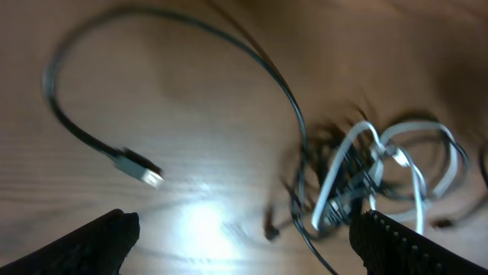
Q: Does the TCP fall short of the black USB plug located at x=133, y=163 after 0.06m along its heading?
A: yes
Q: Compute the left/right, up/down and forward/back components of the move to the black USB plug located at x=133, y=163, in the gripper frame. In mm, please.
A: left: 97mm / down: 43mm / forward: 112mm
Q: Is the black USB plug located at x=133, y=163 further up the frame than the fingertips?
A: yes
